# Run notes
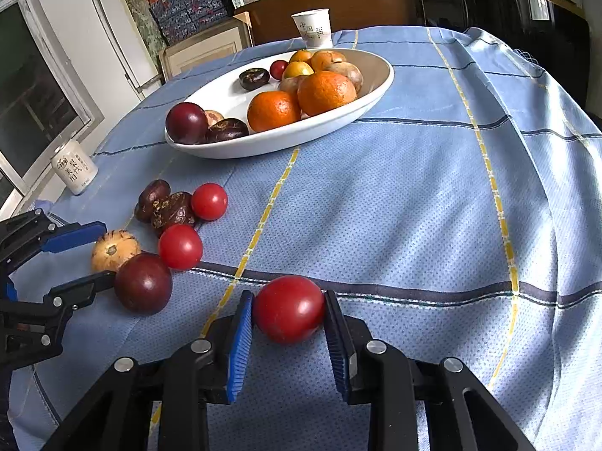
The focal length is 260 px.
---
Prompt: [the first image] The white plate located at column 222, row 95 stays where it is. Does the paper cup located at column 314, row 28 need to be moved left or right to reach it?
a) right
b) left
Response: b

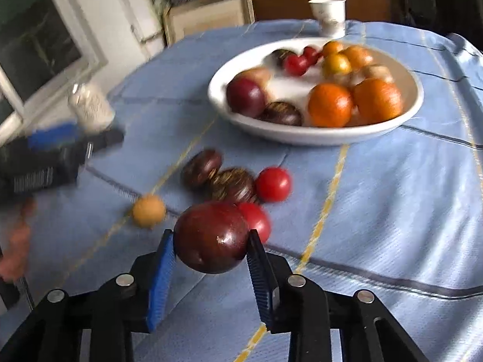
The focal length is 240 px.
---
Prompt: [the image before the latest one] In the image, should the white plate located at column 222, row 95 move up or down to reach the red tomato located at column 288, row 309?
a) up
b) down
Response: b

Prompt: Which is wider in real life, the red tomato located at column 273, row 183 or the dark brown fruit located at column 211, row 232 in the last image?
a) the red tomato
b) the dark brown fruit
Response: b

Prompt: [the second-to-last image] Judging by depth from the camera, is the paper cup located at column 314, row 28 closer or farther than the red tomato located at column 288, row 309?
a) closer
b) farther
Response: b

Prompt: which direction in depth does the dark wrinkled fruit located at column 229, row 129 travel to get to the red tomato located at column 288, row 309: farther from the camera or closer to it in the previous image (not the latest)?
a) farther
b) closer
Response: b

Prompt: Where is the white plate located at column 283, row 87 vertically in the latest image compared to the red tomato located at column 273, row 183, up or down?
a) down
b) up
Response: b

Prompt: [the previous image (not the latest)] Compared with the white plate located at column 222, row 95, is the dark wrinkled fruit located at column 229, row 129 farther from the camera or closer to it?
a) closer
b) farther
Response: a

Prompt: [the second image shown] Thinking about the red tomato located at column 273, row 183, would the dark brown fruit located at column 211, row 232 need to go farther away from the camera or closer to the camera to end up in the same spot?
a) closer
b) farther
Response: b

